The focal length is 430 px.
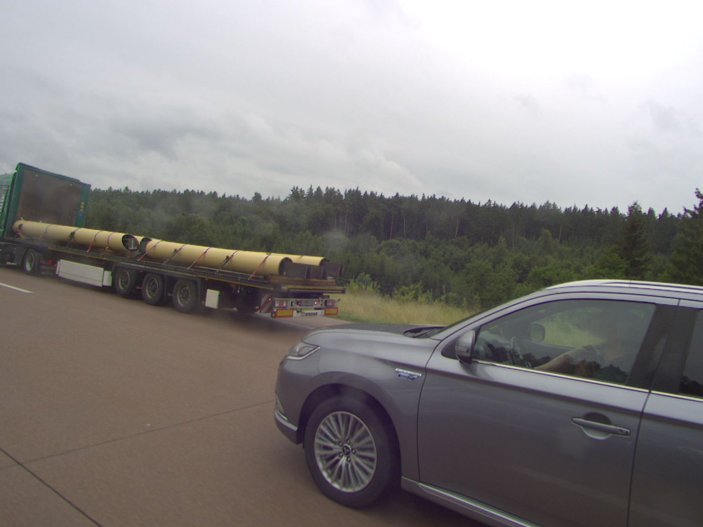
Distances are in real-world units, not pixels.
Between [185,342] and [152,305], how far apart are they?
203 inches

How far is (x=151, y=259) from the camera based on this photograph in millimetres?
11719

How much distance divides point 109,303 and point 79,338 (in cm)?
479

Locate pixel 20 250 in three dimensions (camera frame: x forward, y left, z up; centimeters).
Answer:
(1629, 1202, 45)

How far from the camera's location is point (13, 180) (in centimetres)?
1706

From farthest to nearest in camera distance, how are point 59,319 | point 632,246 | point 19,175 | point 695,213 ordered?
1. point 632,246
2. point 695,213
3. point 19,175
4. point 59,319

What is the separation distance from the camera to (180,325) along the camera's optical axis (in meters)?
9.16

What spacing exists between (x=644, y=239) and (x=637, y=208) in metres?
3.03

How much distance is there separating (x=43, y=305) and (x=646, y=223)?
150 feet

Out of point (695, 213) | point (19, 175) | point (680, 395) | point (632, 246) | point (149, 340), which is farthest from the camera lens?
point (632, 246)

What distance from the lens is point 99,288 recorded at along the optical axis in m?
14.4

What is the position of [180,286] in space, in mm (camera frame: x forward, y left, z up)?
(11089, 4293, -583)

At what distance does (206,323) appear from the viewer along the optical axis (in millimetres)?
9724

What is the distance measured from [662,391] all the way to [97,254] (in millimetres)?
17287

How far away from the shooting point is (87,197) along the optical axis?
17.8 m

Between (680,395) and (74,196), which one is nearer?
(680,395)

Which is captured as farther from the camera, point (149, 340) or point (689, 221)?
point (689, 221)

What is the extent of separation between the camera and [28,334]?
6.60 m

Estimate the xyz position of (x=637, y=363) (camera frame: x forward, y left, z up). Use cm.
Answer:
(215, -147, -50)

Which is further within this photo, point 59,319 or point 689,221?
point 689,221

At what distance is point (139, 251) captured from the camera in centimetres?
1237

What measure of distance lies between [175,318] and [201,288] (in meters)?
1.13

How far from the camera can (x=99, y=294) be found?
41.5 feet
